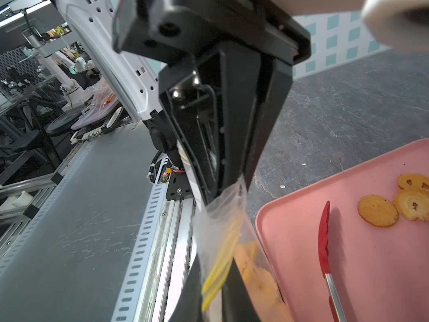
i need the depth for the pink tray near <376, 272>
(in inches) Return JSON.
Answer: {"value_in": 8.6}
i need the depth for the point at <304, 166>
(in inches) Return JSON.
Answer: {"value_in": 13.8}
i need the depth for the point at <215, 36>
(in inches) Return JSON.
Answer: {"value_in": 2.9}
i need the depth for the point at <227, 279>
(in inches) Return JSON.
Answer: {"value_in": 3.1}
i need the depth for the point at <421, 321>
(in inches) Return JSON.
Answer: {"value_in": 7.3}
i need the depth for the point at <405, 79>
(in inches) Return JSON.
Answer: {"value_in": 16.0}
